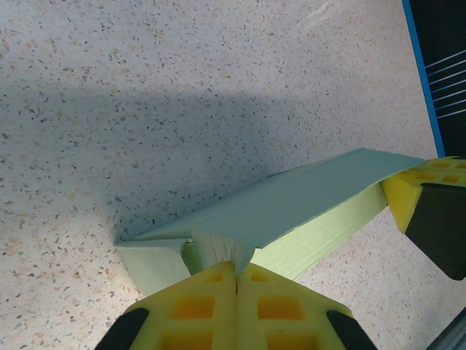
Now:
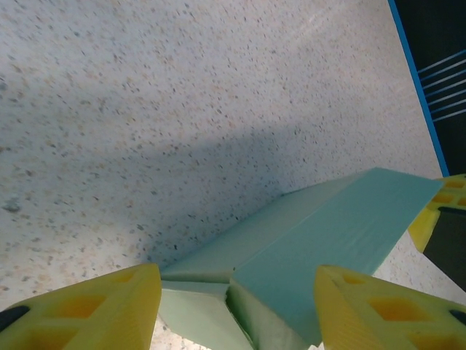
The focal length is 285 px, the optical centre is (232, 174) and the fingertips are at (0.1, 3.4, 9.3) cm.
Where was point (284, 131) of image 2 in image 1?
[276, 115]
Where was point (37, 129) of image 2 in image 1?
[16, 93]
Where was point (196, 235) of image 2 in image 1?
[176, 212]
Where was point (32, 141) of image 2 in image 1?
[9, 104]
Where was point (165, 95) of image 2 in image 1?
[153, 69]
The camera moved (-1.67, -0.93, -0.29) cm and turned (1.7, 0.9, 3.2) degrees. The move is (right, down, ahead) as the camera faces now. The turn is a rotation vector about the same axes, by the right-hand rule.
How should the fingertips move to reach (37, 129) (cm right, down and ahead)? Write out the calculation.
In image 1: (16, 93)
Lens distortion: small
Without the rotation = (16, 93) rotated by (-1.7, -0.9, -3.2) degrees = (7, 113)
Shift in x = 7 - 37 = -30 px
Pixels from centre = 7 - 232 = -225 px
Depth = (focal length * move right - pixels from centre * move ahead) / shift = (285 * (-1.67) - (-225) * (-0.29)) / (-30) = (-475.95 - 65.25) / (-30) = -541.2 / (-30) = 18.0 cm
Right of the camera ~ -12.5 cm
Down from the camera ~ -2.9 cm
From the fingertips = (right, down, depth) - fingertips = (-12.5, -2.9, 18.0) - (0.1, 3.4, 9.3) = (-12.6, -6.3, 8.7) cm
Between the fingers? no
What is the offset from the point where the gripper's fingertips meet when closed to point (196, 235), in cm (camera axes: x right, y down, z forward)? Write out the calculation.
In image 1: (176, 212)
Lens distortion: small
Without the rotation = (176, 212) rotated by (-1.7, -0.9, -3.2) degrees = (174, 224)
Shift in x = 174 - 196 = -22 px
Pixels from centre = 174 - 232 = -58 px
Depth = (focal length * move right - pixels from centre * move ahead) / shift = (285 * (-1.67) - (-58) * (-0.29)) / (-22) = (-475.95 - 16.82) / (-22) = -492.77 / (-22) = 22.4 cm
Right of the camera = (x - centre x) * depth / focal length = (196 - 232) * 22.4 / 285 = -2.8 cm
Down from the camera = (y - centre y) * depth / focal length = (235 - 174) * 22.4 / 285 = 4.8 cm
From the fingertips = (right, down, depth) - fingertips = (-2.8, 4.8, 22.4) - (0.1, 3.4, 9.3) = (-2.9, 1.4, 13.1) cm
Between the fingers? no
